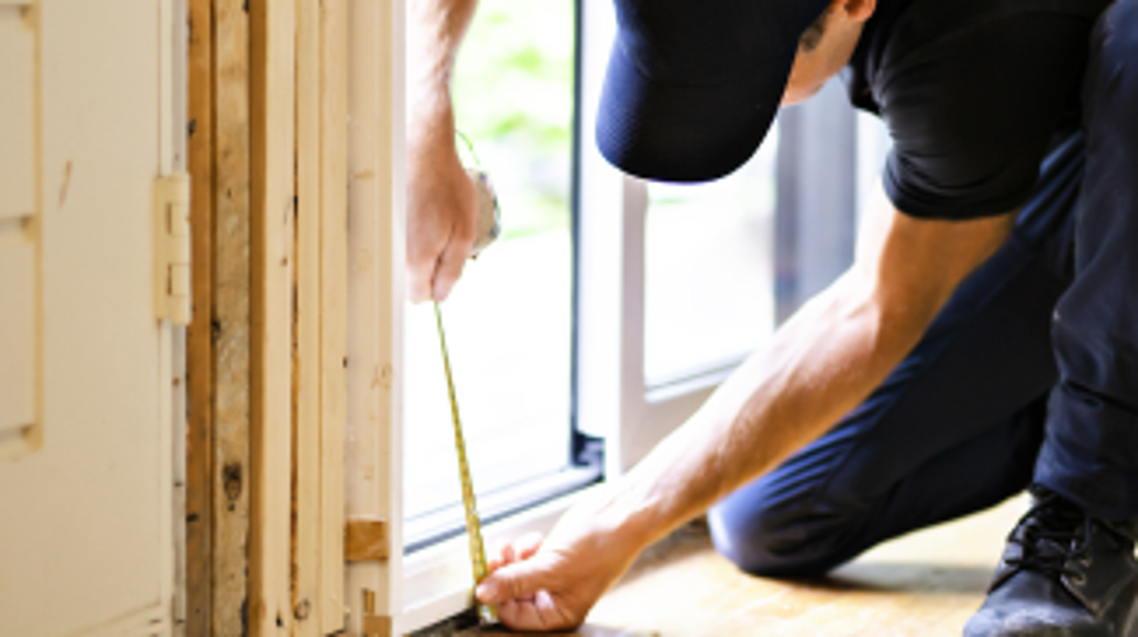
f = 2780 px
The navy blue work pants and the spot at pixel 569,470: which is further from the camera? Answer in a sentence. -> The farther one is the spot at pixel 569,470.
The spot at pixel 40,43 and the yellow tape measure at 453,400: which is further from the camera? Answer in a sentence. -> The farther one is the yellow tape measure at 453,400.
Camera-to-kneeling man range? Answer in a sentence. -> That's 2.35 metres.
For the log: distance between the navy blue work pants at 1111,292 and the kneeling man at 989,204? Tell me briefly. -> 0.15 metres or so.
